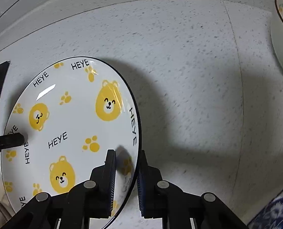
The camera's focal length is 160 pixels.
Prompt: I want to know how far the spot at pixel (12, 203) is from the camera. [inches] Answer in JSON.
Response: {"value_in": 4.9}

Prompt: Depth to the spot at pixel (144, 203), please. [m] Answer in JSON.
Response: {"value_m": 0.067}

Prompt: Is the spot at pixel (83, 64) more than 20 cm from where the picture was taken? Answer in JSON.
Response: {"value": false}

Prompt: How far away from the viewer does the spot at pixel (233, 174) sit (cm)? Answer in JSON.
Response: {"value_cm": 11.2}

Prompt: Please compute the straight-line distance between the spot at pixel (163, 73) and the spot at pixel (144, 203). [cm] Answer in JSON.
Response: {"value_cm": 11.8}

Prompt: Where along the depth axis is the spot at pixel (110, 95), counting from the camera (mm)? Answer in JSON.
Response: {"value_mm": 144}

